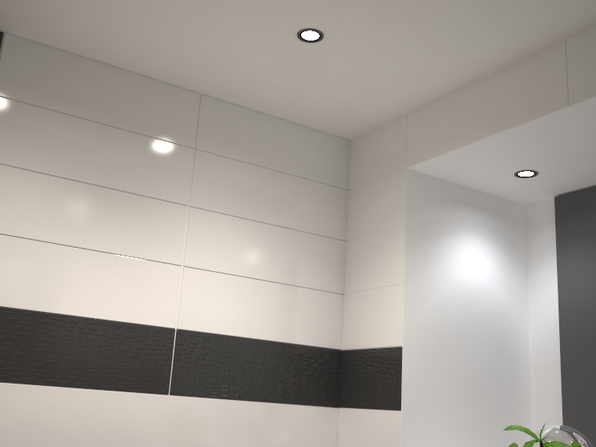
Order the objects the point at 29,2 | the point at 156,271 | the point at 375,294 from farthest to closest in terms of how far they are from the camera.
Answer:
the point at 375,294 > the point at 156,271 > the point at 29,2

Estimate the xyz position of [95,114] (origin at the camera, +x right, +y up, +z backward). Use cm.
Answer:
(-88, 47, -299)

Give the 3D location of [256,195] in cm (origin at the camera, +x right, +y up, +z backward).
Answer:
(-20, 13, -336)

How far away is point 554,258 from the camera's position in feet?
11.6

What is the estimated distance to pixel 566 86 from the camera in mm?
2612

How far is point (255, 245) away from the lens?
3.30 meters

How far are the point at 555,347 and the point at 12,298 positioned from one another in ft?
8.22

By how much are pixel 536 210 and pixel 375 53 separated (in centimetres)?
140

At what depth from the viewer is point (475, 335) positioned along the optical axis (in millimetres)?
3357

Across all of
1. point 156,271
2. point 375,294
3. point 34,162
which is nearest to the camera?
point 34,162

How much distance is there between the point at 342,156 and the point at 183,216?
1.01m

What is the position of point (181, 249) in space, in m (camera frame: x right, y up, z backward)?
(-0.52, -0.12, -3.09)

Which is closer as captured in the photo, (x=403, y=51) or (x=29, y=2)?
(x=29, y=2)

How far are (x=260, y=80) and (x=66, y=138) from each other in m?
0.89

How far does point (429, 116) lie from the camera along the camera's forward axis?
3248 mm

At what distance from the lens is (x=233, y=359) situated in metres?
3.13

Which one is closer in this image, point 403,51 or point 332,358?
point 403,51

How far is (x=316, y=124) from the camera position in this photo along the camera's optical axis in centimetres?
358

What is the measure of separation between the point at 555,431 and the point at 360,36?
5.59 feet

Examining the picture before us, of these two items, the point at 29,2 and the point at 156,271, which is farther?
the point at 156,271

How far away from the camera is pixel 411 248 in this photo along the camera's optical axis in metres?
3.24

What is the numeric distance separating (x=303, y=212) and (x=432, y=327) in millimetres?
842

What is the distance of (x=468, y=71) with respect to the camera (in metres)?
2.95
